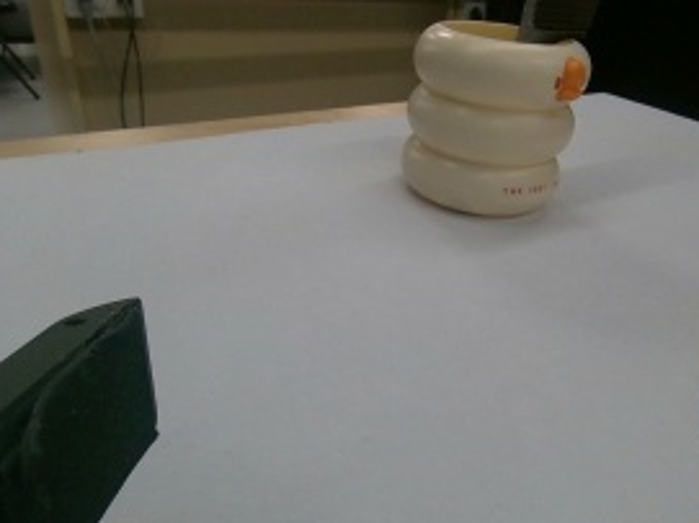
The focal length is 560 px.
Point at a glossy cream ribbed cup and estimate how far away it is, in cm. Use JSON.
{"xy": [488, 106], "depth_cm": 31.0}
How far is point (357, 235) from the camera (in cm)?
31.1
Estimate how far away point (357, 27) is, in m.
1.620
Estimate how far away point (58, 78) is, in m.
1.472
